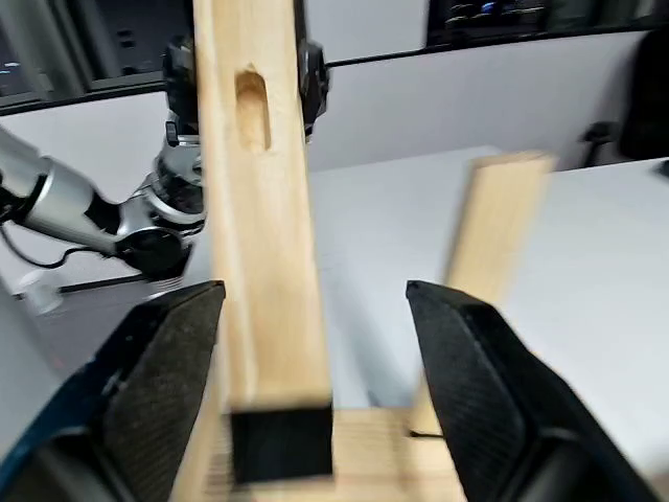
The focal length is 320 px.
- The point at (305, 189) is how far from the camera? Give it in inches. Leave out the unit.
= 5.3
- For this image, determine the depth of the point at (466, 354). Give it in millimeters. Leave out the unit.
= 65
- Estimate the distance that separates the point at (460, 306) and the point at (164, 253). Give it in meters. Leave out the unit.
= 0.395
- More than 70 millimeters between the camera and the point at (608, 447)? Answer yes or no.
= no
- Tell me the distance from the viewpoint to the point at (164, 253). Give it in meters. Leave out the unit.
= 0.391
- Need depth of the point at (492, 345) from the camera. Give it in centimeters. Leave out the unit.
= 6.2
